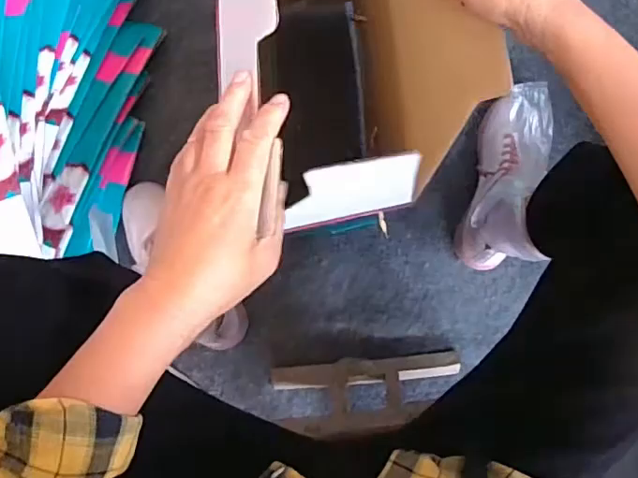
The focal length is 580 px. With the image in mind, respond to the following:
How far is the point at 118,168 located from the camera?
742 mm

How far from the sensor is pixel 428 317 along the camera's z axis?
75.4 centimetres

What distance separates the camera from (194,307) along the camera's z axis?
1.067 ft

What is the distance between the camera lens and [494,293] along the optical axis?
0.77 m

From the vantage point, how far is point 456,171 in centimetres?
76.5

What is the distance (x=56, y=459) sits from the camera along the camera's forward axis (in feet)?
0.93

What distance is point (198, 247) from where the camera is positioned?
1.069 feet

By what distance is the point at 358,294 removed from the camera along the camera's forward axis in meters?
0.74

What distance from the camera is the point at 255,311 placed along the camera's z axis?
2.460 ft

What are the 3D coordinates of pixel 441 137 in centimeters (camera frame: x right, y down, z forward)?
(8.5, -6.9, 38.7)

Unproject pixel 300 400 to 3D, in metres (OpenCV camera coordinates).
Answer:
(-0.023, 0.217, 0.752)

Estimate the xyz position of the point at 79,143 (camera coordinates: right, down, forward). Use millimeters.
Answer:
(-316, -127, 707)
